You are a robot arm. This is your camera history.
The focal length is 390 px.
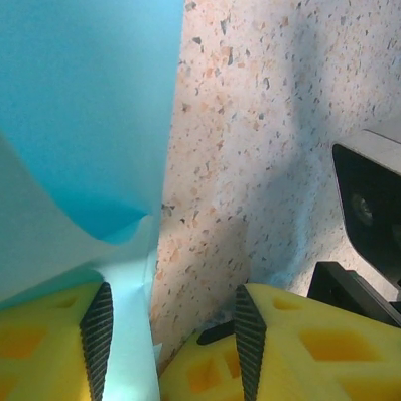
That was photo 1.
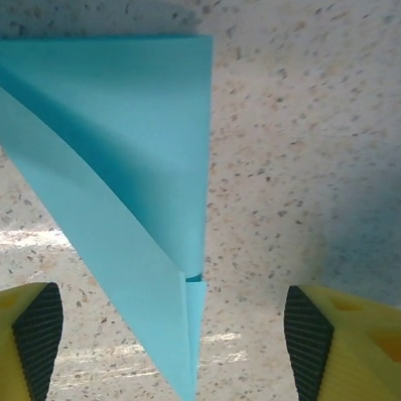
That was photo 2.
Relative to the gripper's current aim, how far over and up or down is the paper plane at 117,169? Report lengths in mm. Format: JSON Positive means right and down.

{"right_mm": -20, "down_mm": -4}

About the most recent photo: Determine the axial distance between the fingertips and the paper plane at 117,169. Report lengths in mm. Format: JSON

{"answer_mm": 58}

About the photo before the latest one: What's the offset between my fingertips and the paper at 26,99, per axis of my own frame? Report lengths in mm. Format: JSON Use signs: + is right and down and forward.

{"right_mm": -25, "down_mm": -51, "forward_mm": -3}

